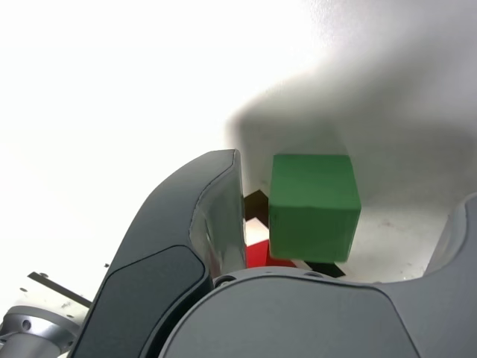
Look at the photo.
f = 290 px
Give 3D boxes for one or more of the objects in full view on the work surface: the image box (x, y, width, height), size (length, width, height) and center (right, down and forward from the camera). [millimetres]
- green cube: [269, 155, 92, 108]; [39, 37, 41]; [37, 13, 152] mm

